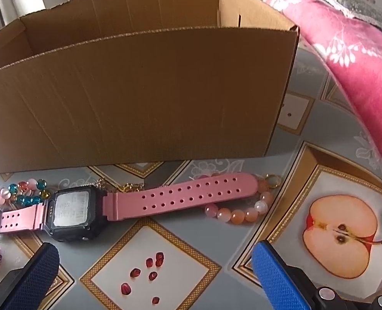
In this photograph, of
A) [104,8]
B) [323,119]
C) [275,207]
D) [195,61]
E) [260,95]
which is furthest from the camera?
[104,8]

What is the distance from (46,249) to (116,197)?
81 mm

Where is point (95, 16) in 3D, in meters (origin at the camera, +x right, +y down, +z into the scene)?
(-0.136, -0.219, 0.300)

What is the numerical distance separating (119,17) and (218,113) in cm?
27.0

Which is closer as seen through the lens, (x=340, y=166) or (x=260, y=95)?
(x=260, y=95)

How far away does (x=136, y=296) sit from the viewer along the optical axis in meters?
0.13

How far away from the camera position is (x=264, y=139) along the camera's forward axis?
17.9 cm

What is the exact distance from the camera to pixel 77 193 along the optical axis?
160 millimetres

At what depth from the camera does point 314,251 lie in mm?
140

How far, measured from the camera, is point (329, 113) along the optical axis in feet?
0.74

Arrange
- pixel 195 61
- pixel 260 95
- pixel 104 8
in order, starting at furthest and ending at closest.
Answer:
1. pixel 104 8
2. pixel 260 95
3. pixel 195 61

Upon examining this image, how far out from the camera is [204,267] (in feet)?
0.46

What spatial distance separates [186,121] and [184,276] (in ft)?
0.33

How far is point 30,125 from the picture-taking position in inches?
5.77

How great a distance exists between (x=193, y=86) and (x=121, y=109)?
0.05 metres

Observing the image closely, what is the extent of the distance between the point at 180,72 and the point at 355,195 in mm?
164

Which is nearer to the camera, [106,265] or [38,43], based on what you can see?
[106,265]

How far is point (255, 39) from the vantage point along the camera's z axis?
0.12 meters

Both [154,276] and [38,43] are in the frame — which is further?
[38,43]

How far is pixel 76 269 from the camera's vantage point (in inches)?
5.33

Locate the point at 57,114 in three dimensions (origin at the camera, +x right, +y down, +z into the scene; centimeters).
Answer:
(-9.0, -3.0, 14.3)

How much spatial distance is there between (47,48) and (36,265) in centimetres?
37.4

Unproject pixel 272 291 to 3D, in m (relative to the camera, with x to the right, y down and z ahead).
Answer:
(0.037, 0.056, 0.085)
